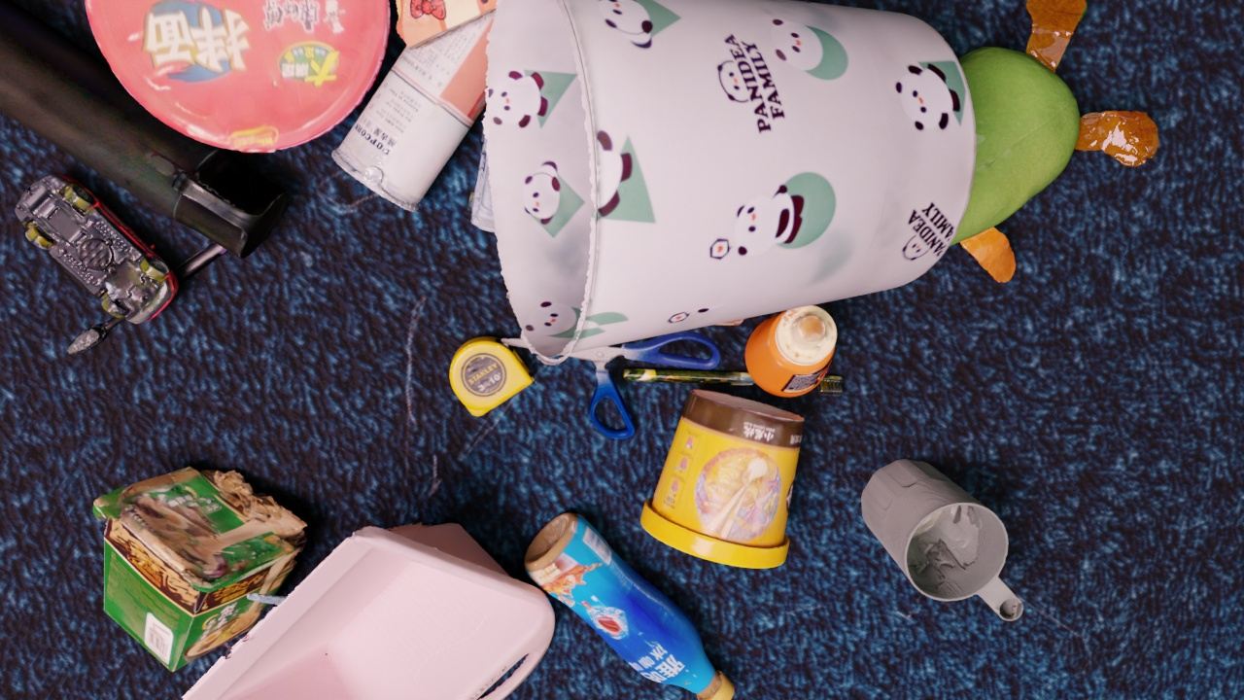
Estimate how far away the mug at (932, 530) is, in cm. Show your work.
Opposite edges: (863, 490), (1023, 610)
Real size ≈ 16.6 cm
Size in pixels = √((1023 − 863)² + (610 − 490)²) = 200 px
Focal length ≈ 890 px
Depth = focal length × real size / size in pixels = 890 × 16.6 / 200 = 73.9 cm
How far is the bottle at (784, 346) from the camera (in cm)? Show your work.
Opposite edges: (744, 351), (834, 351)
Real size ≈ 6.7 cm
Size in pixels = 834 − 744 = 90 px
Depth = focal length × real size / size in pixels = 890 × 6.7 / 90 = 66.3 cm
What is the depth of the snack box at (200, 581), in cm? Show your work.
Opposite edges: (104, 542), (305, 542)
Real size ≈ 15.2 cm
Size in pixels = 305 − 104 = 201 px
Depth = focal length × real size / size in pixels = 890 × 15.2 / 201 = 67.3 cm
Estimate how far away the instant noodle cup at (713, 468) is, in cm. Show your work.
Opposite edges: (748, 399), (707, 560)
Real size ≈ 13.1 cm
Size in pixels = √((748 − 707)² + (560 − 399)²) = 166 px
Depth = focal length × real size / size in pixels = 890 × 13.1 / 166 = 70.2 cm
